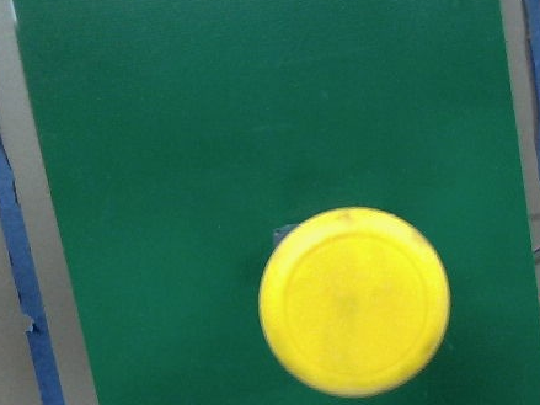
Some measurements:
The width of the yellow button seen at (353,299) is 5.0 cm.
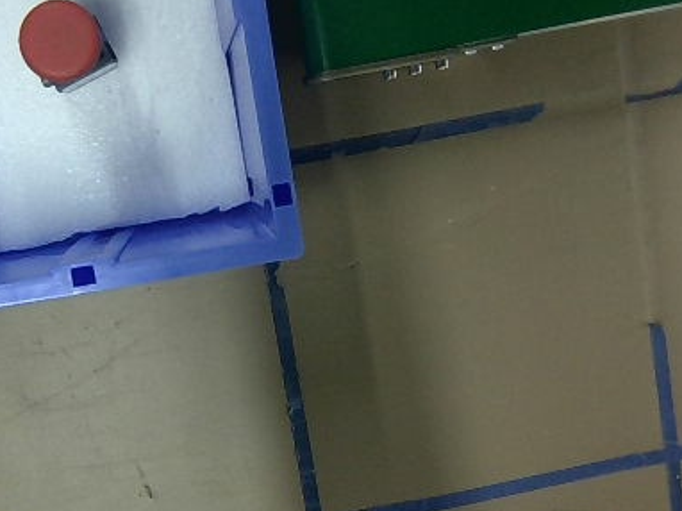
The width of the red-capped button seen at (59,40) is 3.9 cm.
